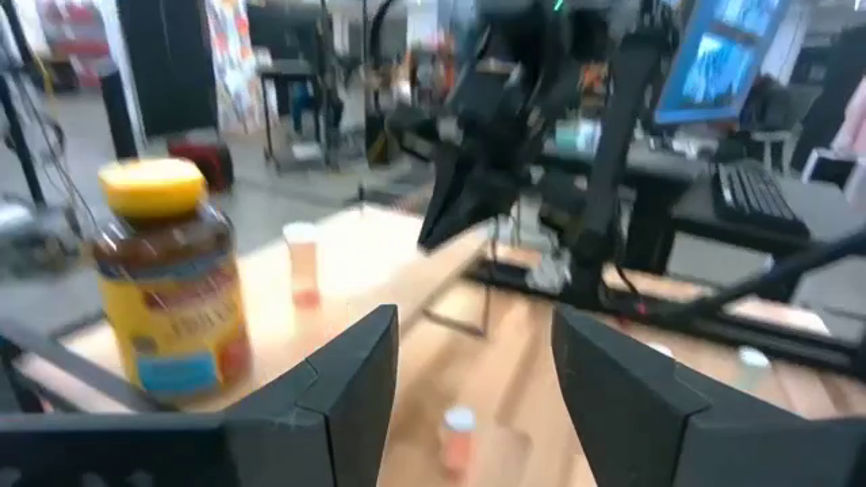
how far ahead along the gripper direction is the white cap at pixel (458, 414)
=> 21.1 centimeters ahead.
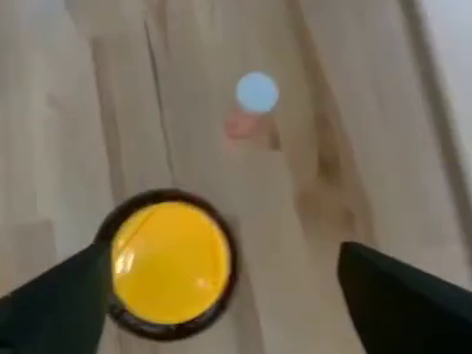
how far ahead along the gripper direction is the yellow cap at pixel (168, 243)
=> 4.7 centimeters ahead.
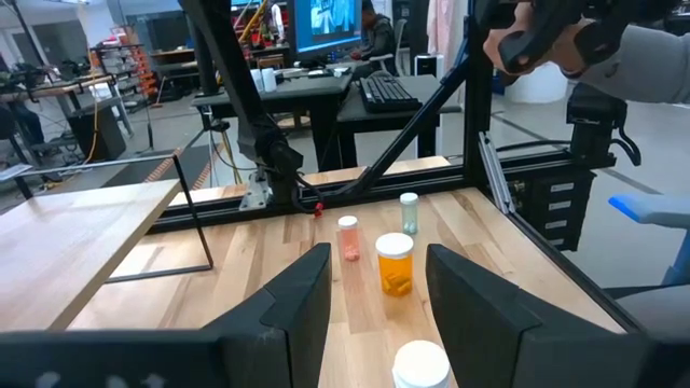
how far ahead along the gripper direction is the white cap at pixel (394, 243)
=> 27.4 centimeters ahead.
